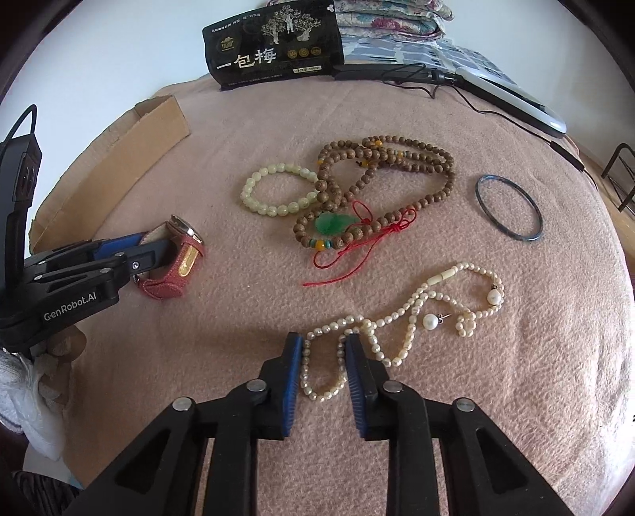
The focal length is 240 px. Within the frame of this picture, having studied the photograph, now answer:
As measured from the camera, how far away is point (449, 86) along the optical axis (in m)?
0.272

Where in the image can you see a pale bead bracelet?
(278, 191)

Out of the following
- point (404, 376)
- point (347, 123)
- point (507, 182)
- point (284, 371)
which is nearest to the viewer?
point (284, 371)

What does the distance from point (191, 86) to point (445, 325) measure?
0.671 metres

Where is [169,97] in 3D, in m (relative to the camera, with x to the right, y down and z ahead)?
(-0.181, -0.215, 0.193)

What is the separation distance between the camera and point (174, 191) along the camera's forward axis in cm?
19.4

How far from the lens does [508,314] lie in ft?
0.375

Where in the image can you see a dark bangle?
(510, 208)

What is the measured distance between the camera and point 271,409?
0.227ft

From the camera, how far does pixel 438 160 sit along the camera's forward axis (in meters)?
0.169

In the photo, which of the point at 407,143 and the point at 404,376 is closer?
the point at 404,376

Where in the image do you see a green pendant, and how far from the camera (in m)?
(330, 224), 0.150 m

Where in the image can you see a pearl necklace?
(401,330)

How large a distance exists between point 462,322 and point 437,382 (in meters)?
0.035

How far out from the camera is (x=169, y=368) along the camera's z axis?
12.0 centimetres

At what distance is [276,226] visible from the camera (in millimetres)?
158

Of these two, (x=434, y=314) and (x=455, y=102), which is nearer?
(x=434, y=314)

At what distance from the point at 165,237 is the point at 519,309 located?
24.8cm

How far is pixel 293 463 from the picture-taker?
9.4 cm

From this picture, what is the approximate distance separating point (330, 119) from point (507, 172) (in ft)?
0.620

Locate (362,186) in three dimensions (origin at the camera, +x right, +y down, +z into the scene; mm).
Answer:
(31, -62, 161)
